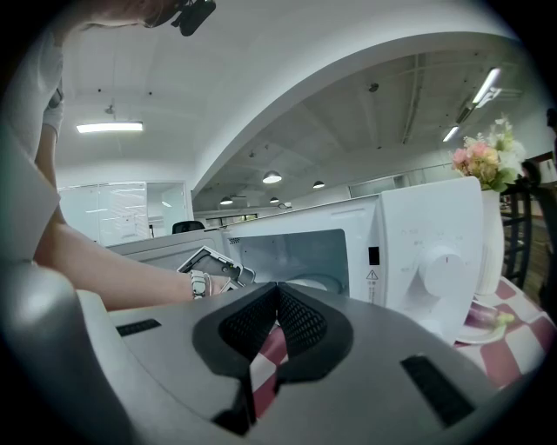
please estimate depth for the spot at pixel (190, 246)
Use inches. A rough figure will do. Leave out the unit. 10
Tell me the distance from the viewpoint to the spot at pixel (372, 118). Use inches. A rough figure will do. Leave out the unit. 92
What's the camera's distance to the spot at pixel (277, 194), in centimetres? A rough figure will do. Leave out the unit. 584
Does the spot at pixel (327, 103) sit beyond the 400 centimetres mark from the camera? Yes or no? No
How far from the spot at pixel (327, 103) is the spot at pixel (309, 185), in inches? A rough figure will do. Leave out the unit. 135
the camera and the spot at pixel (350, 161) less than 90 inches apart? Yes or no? No
